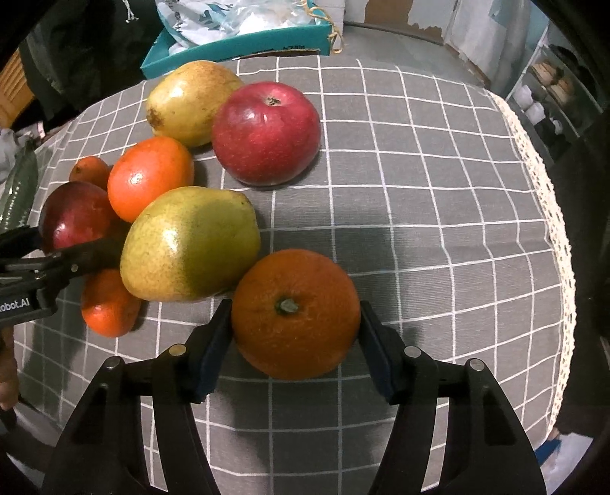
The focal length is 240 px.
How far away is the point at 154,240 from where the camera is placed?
92 mm

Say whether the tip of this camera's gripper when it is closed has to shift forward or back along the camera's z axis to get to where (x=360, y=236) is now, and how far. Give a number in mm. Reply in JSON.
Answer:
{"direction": "forward", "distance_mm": 22}

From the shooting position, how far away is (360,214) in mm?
156

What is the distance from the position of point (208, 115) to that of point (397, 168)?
5.74 inches

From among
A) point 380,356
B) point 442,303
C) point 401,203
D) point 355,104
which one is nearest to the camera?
point 380,356

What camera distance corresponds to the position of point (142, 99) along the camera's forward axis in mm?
190

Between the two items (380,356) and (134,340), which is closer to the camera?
(380,356)

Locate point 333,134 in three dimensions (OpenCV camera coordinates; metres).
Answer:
(0.031, -0.092, 0.176)

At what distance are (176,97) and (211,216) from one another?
0.096 metres

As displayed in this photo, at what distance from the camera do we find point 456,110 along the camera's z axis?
164 mm

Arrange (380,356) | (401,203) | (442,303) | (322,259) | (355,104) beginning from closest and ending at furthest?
(380,356)
(322,259)
(442,303)
(401,203)
(355,104)

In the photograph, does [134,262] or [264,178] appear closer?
[134,262]

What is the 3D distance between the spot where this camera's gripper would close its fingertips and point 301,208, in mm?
70

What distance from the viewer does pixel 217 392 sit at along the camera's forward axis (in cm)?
11.8

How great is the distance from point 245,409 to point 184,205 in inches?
4.67

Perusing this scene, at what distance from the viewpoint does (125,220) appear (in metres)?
0.128

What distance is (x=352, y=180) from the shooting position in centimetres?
16.4

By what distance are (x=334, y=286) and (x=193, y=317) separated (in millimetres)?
99

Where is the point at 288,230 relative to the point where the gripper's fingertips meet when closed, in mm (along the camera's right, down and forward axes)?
(-5, -47, 27)

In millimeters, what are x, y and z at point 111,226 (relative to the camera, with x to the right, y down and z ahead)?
(-126, -14, 125)

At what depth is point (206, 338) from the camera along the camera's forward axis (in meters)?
0.080

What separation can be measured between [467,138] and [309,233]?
18.3 centimetres

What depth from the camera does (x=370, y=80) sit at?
0.175m

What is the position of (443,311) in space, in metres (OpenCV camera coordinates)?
(0.098, 0.043, 0.129)

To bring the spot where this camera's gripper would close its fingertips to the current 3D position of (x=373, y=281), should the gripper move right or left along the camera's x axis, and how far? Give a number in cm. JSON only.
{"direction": "right", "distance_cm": 4.8}

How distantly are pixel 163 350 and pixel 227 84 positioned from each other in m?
0.192

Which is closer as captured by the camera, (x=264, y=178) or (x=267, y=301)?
(x=267, y=301)
